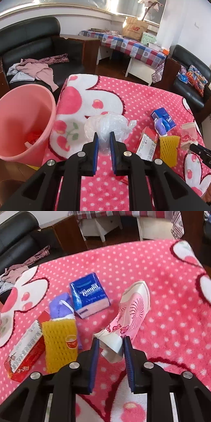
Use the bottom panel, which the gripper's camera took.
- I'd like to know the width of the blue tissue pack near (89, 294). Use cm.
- The blue tissue pack near (89, 294): about 5.2 centimeters.
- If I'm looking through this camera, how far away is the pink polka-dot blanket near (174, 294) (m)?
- It's 0.192 meters away.
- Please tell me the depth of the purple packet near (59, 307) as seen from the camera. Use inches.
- Somewhere near 7.5 inches.
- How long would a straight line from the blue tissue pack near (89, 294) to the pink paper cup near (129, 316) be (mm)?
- About 93 millimeters apart.
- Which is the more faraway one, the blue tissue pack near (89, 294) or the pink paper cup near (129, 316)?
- The blue tissue pack, by depth.
